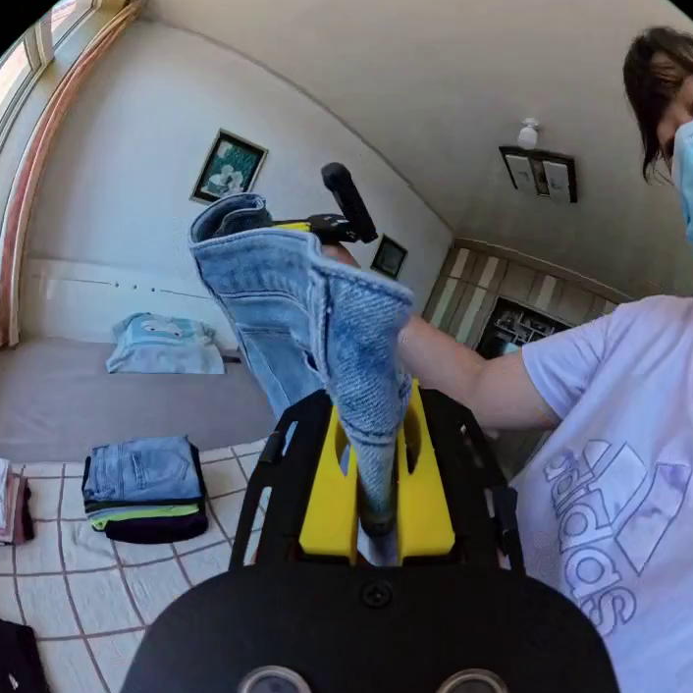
**Give me the range from the camera to pixel (454,146).
[1] 2.4 metres
[2] 13.4 metres
[3] 4.3 metres
[4] 7.5 metres**
1

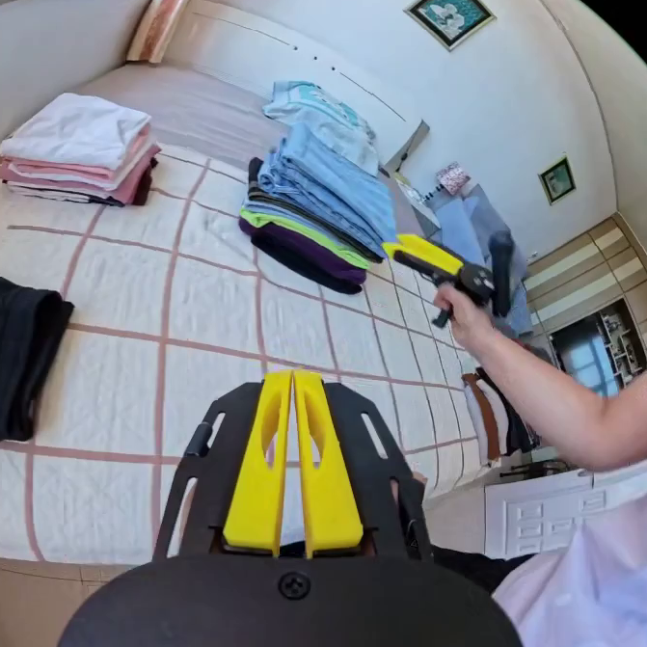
**Give me the range from the camera to pixel (419,451).
[1] 0.7 metres
[2] 2.2 metres
[3] 1.3 metres**
1

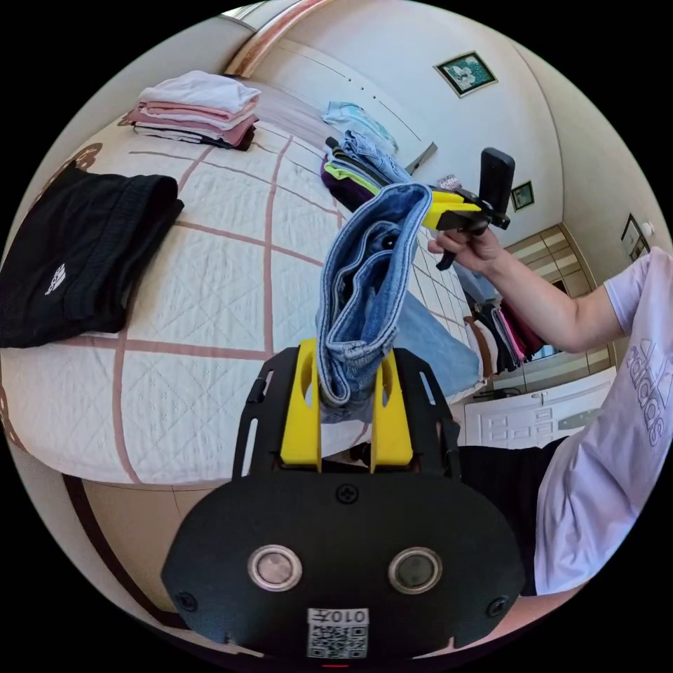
**Give me the range from the camera to pixel (259,191).
[1] 0.8 metres
[2] 1.3 metres
[3] 0.5 metres
[4] 0.4 metres**
4

